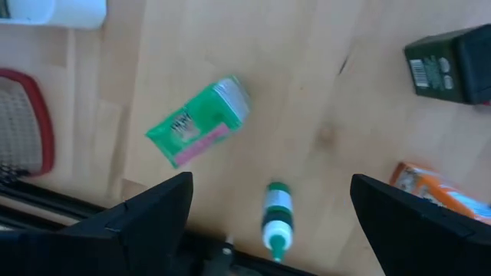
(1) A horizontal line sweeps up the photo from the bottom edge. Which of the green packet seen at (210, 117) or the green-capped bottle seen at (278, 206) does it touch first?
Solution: The green-capped bottle.
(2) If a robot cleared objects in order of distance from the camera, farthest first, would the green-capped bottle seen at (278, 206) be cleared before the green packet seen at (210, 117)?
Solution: Yes.
